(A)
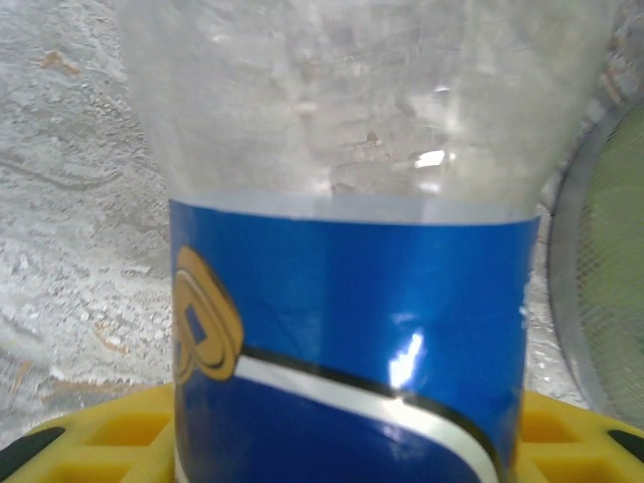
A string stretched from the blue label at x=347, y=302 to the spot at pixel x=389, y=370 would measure 10 millimetres.
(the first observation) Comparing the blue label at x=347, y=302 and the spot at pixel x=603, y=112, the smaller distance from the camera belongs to the blue label at x=347, y=302.
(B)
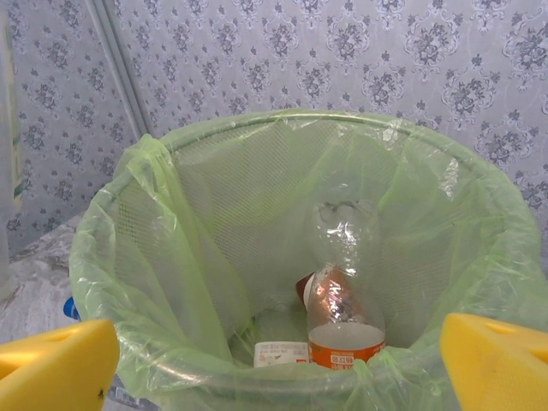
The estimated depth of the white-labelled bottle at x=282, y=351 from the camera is 359 millimetres.
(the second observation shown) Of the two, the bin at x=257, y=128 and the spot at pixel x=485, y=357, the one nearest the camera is the spot at pixel x=485, y=357.
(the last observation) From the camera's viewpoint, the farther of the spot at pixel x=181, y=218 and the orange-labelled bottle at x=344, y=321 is the orange-labelled bottle at x=344, y=321.
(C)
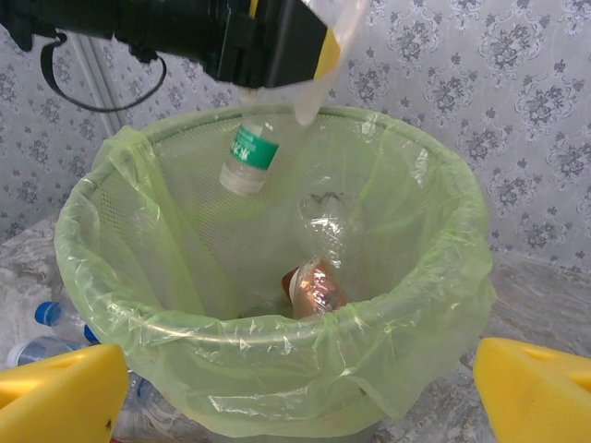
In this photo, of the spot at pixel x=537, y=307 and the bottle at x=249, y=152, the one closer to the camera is the bottle at x=249, y=152.
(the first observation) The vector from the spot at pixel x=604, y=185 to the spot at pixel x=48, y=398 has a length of 240 millimetres.
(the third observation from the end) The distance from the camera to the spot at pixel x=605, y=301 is 163 millimetres.
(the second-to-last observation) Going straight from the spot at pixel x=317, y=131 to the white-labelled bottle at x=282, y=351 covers 234 millimetres.
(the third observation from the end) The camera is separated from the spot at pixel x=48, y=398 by 148 millimetres.
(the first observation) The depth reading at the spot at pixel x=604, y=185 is 166 millimetres.
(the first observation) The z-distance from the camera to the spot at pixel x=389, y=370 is 46 millimetres.
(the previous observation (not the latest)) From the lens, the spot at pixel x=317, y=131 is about 320 millimetres away.
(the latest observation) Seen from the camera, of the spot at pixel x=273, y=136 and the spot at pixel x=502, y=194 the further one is the spot at pixel x=502, y=194.
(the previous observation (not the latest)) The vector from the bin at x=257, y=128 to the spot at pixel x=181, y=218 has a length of 110 millimetres.
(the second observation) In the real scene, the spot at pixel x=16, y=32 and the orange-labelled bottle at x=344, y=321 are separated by 744 millimetres, point to point.
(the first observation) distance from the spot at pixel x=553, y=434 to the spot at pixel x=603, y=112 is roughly 193 millimetres
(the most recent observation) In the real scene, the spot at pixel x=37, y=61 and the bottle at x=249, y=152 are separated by 641 millimetres, point to point.
